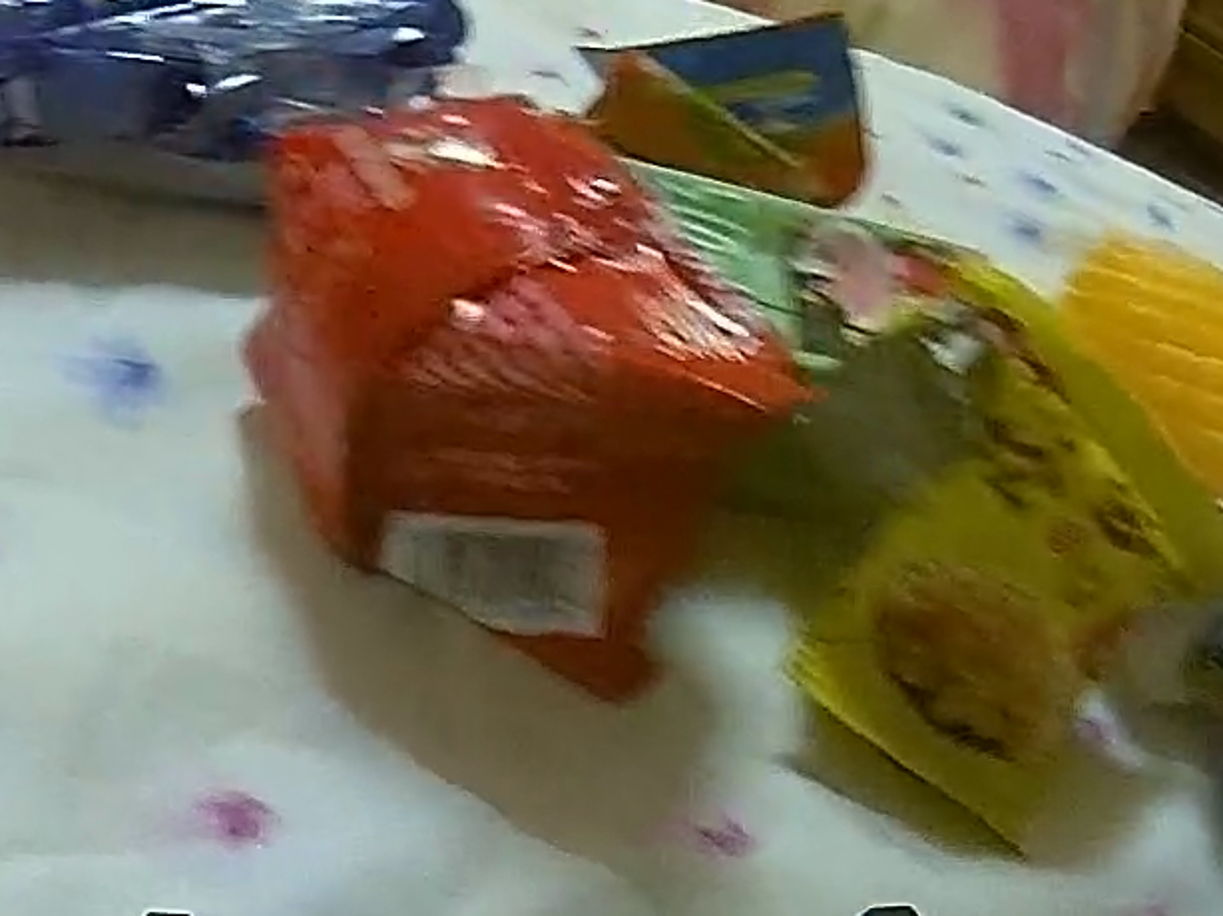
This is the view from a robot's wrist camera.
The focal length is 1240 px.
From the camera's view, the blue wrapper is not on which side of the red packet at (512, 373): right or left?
right
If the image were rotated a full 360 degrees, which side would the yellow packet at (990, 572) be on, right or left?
right
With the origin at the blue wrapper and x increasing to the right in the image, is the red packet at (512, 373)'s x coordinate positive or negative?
positive
